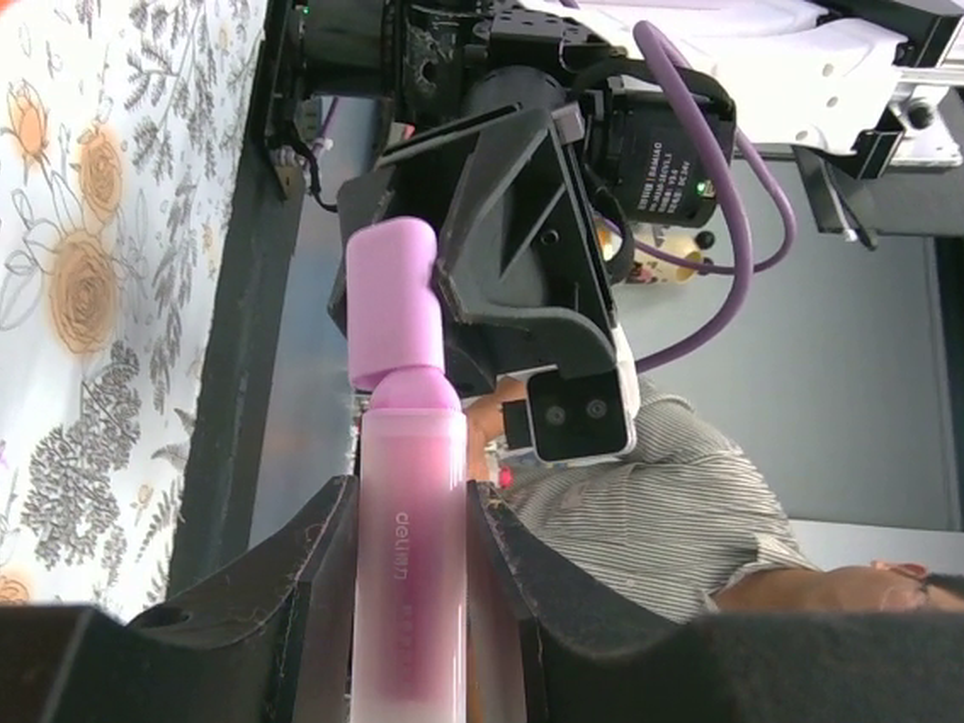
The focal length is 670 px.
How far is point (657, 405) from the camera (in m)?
1.099
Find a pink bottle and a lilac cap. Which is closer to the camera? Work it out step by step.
Pink bottle: pixel (407, 722), depth ≈ 13.4 cm
Lilac cap: pixel (391, 307), depth ≈ 15.5 cm
Compare the depths: 13.4 < 15.5
Closer: pink bottle
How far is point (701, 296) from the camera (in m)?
2.724
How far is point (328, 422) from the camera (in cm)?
68.0
